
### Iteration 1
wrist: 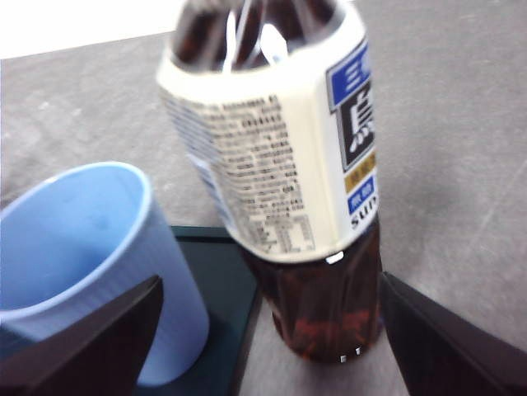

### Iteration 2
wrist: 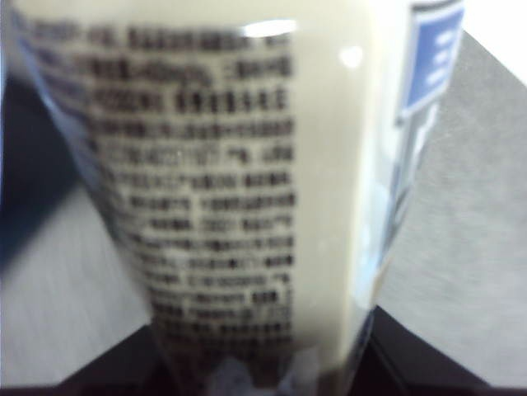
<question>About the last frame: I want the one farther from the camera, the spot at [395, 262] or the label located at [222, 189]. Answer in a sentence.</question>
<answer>The spot at [395, 262] lies farther out.</answer>
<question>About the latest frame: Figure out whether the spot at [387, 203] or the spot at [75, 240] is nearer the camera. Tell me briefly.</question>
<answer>Closer: the spot at [387, 203]</answer>
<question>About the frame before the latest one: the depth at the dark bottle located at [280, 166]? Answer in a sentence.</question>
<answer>That's 10.7 centimeters.</answer>
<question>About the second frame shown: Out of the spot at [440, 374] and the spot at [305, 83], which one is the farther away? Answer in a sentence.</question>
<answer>The spot at [440, 374] is the farther one.</answer>
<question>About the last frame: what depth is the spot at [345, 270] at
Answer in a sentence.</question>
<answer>It's roughly 6.2 centimeters from the lens.</answer>
